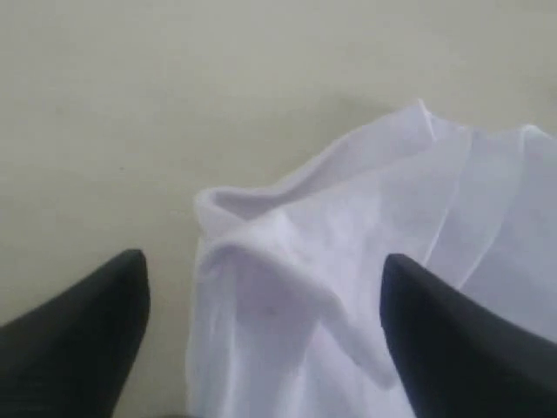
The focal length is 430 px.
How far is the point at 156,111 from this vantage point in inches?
6.85

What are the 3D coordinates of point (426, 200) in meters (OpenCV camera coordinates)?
(0.064, 0.005, 0.184)

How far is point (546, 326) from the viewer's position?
0.169 meters

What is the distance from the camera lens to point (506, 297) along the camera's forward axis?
16.9cm

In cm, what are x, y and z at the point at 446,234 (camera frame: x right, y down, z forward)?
(6.9, 1.8, 17.6)

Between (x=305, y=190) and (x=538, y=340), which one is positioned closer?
(x=538, y=340)

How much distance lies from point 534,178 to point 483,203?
3.0 cm

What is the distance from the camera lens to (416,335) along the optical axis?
3.68 inches

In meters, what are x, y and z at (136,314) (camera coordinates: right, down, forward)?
(-0.033, 0.029, 0.101)

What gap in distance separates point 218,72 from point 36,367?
0.480ft

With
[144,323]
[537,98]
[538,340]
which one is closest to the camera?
[538,340]

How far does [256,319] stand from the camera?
161mm

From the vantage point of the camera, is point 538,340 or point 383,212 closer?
point 538,340

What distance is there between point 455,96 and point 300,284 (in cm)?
12.0

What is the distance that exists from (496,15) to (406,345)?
208mm

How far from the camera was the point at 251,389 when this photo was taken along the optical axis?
15.2cm

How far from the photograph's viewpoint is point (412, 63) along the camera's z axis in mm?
209

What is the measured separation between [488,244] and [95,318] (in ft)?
0.491

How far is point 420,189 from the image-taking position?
18.5 cm

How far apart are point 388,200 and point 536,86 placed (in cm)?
11.1

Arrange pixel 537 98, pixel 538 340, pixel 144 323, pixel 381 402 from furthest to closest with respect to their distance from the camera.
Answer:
pixel 537 98 → pixel 381 402 → pixel 144 323 → pixel 538 340

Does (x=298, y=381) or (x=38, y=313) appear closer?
(x=38, y=313)

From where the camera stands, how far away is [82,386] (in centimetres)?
7.4
